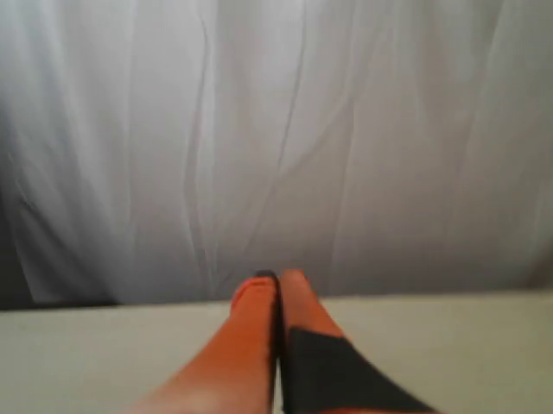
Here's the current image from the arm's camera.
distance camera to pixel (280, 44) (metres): 0.73
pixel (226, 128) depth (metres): 0.77
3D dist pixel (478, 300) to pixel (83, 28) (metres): 0.87
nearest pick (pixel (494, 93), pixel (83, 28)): pixel (83, 28)
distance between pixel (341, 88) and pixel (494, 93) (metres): 0.31
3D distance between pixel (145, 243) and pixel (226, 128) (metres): 0.28
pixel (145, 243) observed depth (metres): 0.83
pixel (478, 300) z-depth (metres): 0.85
